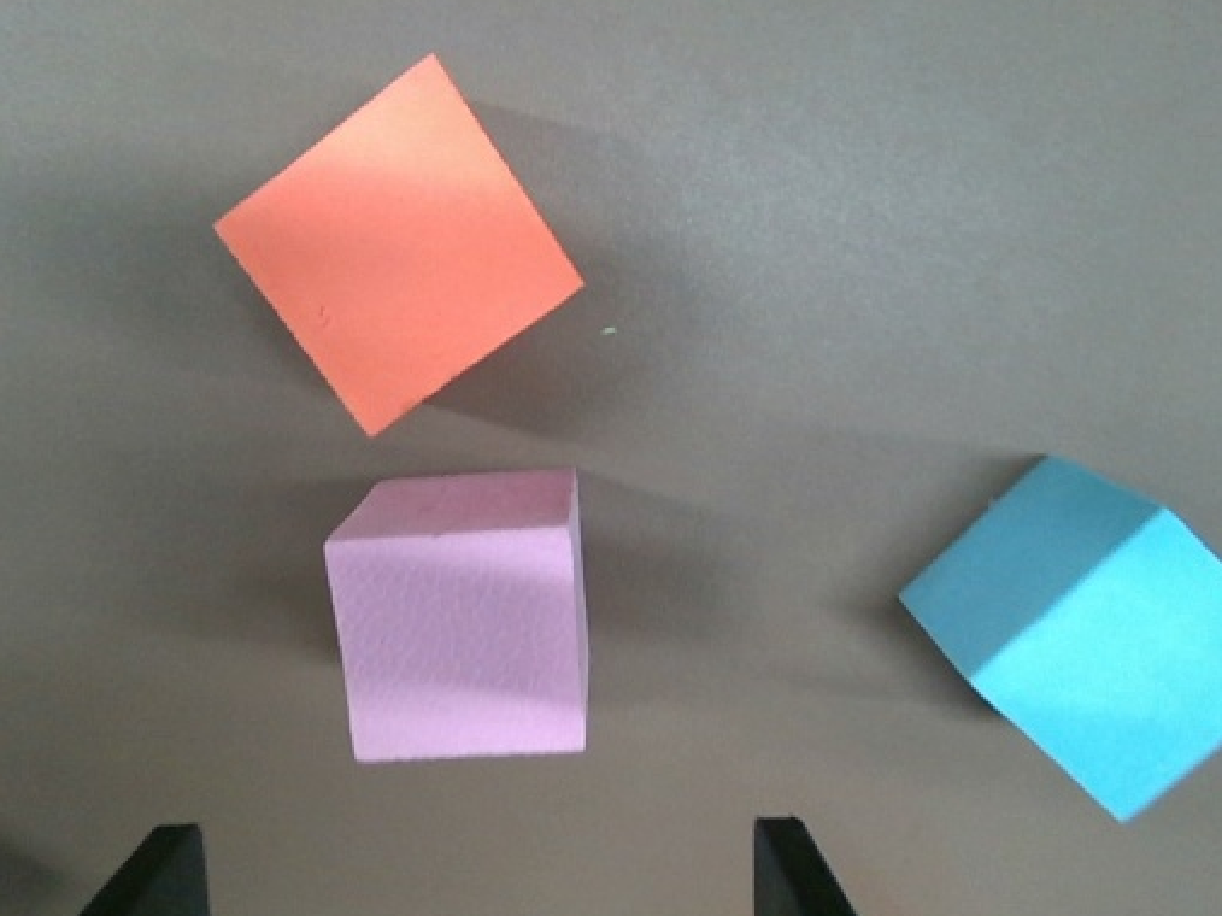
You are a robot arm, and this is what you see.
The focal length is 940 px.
Swiping on a touchscreen showing this image from the light blue block @ (1081, 608) straight over to the orange block @ (401, 249), would the swipe go left or right?

Left.

Would a left-to-right scan of this photo reach the orange block @ (401, 249) before the light blue block @ (1081, 608)?

Yes.

If the photo is revealed on screen with a downward wipe, which of the purple block @ (454, 572) or the orange block @ (401, 249) shows up first?

The orange block.

